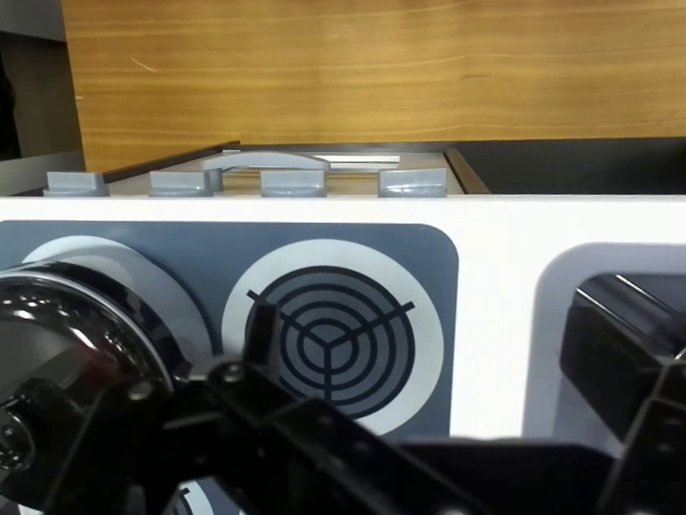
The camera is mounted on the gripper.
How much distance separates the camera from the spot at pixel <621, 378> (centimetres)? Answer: It's roughly 13.2 cm from the lens.
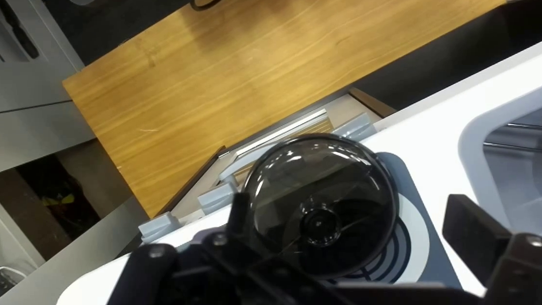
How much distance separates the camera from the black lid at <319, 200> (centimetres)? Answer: It's roughly 27.1 cm from the lens.
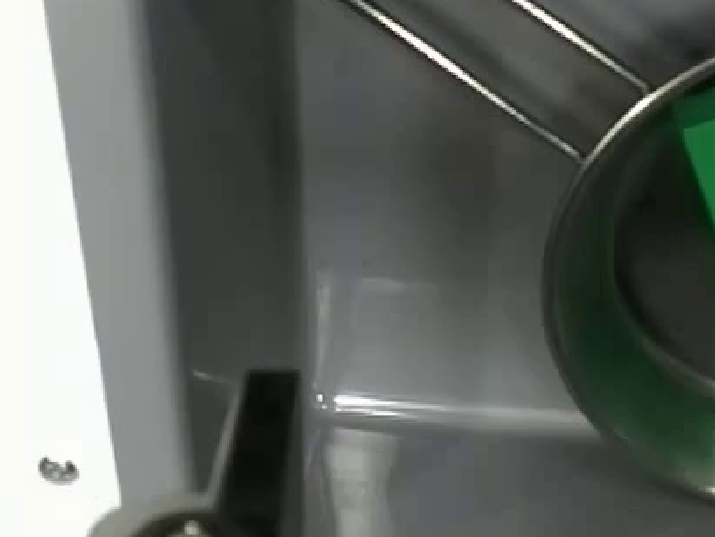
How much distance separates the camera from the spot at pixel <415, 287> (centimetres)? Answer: It's roughly 30.7 cm from the lens.
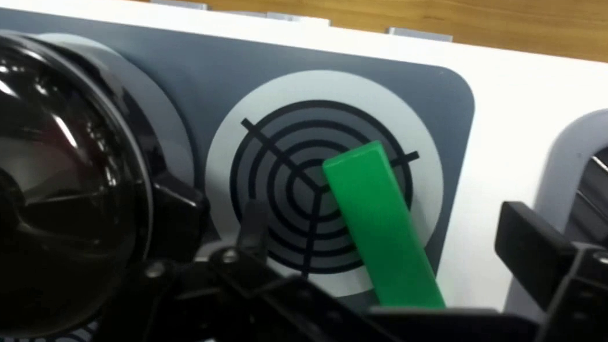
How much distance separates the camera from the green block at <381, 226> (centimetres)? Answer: It's roughly 19.7 cm from the lens.
